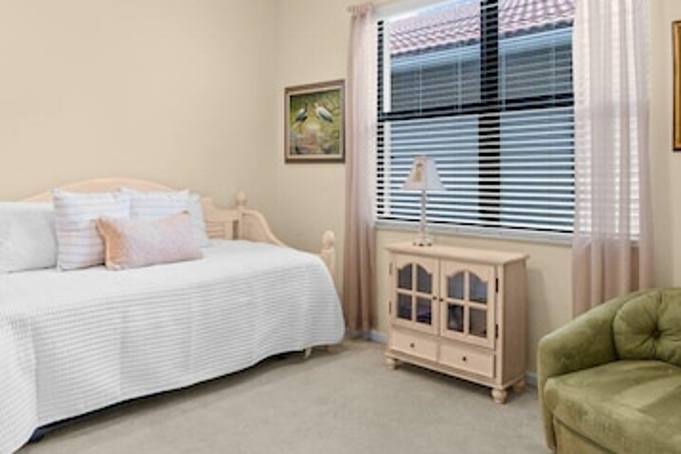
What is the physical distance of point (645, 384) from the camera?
86.0 inches

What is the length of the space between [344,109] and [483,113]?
1.09 metres

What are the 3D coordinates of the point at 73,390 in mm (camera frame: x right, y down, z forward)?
(-1162, 701, 2645)

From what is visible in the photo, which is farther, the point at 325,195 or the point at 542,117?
the point at 325,195

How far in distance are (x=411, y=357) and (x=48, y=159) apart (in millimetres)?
2453

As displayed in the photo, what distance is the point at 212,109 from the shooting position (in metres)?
4.36

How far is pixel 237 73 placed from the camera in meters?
4.48

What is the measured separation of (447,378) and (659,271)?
4.21 feet

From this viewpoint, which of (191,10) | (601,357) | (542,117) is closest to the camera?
(601,357)

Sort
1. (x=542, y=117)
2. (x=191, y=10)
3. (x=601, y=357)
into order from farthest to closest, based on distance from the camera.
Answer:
(x=191, y=10)
(x=542, y=117)
(x=601, y=357)

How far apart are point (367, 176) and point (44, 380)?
231 cm

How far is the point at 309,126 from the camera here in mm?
4465

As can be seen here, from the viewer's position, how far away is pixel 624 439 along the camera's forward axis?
1.98 meters

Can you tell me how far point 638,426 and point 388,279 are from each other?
83.6 inches

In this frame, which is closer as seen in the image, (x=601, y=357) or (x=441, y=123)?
(x=601, y=357)

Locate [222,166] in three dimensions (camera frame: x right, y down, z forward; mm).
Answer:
(-894, -466, 4444)

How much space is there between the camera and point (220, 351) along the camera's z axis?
3202 millimetres

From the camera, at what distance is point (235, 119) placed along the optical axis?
177 inches

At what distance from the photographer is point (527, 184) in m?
3.33

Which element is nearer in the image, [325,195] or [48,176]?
[48,176]

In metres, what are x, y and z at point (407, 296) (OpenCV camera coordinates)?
(0.40, 0.40, 3.51)

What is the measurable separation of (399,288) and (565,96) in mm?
1445

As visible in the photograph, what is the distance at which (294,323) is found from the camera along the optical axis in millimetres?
3591
